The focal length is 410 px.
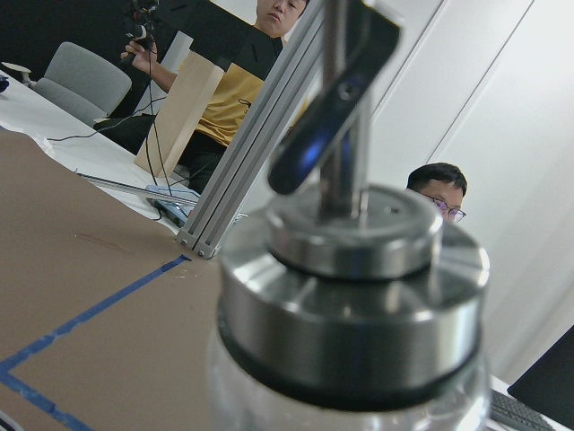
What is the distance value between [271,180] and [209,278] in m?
0.497

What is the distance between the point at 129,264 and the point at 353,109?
0.463 metres

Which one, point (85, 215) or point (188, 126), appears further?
point (188, 126)

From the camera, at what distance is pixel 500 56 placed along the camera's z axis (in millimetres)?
2339

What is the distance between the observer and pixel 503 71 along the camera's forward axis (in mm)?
2349

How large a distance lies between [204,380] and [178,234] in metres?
0.296

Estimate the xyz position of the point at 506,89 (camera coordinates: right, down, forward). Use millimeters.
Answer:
(1241, -710, 2356)

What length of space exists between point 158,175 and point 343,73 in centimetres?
126.5

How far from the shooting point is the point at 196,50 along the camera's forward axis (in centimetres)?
126.1

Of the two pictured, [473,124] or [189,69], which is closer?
[189,69]

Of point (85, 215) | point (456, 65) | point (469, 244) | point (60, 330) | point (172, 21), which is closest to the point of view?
point (469, 244)

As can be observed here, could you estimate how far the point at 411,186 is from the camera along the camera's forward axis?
4.654 ft

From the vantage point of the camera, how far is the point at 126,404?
1.089ft

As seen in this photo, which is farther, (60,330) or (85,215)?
(85,215)

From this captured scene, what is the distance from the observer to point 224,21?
1235 mm

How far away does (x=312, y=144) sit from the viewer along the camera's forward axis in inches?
5.59

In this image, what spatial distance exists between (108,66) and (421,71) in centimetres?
178.3

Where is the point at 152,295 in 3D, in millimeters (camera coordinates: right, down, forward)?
(-161, 97, 494)

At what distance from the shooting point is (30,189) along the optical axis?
0.569m

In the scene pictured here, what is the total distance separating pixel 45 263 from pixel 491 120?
2.478 meters

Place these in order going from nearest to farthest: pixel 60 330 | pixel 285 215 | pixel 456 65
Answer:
pixel 285 215
pixel 60 330
pixel 456 65

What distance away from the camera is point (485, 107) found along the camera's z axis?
2379mm

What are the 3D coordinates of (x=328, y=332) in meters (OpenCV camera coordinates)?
(0.013, 0.039, 0.137)
